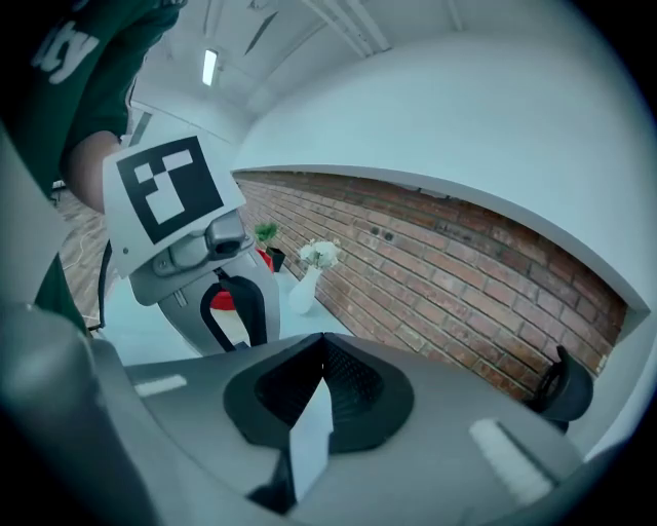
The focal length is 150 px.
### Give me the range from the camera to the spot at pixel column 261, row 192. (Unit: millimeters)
1672 millimeters

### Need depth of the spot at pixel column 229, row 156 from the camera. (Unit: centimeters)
310.8 centimeters

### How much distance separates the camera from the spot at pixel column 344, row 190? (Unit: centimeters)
84.4 centimeters

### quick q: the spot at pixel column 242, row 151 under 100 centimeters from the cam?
No

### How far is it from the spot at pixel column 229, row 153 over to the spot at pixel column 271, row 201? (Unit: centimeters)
324.4 centimeters

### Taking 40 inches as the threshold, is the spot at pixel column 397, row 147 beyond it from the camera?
No

